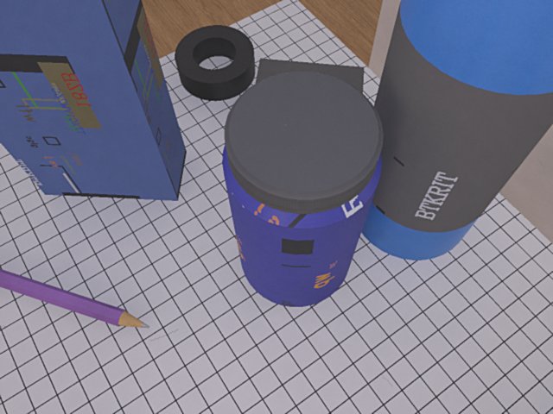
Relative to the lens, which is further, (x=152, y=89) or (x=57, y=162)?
(x=57, y=162)

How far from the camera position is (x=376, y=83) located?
1.202ft

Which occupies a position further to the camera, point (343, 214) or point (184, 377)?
point (184, 377)

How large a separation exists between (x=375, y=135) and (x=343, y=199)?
0.027 m

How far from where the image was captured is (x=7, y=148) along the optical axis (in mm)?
276

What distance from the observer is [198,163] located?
334 millimetres

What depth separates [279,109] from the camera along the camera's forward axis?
7.49 inches

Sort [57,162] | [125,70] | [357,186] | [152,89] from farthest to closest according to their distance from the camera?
[57,162], [152,89], [125,70], [357,186]

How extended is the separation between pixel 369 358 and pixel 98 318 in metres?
0.154

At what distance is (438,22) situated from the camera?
0.161 meters

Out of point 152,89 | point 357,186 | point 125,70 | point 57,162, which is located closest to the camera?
point 357,186

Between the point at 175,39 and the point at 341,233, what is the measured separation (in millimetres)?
1539

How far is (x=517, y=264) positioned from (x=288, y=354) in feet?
0.490

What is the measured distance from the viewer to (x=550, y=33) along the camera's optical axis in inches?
5.64

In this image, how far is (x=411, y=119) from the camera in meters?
0.201

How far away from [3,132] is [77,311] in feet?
0.350

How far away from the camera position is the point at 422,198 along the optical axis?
0.237 meters

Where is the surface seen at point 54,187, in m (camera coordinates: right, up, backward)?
(-0.142, 0.012, -0.313)

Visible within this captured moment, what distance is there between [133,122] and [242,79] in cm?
12.5

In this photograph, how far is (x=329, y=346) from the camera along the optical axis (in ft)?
0.901

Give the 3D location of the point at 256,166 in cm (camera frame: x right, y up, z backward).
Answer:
(-0.7, 1.5, -17.8)

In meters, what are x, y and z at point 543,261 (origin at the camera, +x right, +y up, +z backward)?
(0.163, -0.033, -0.298)
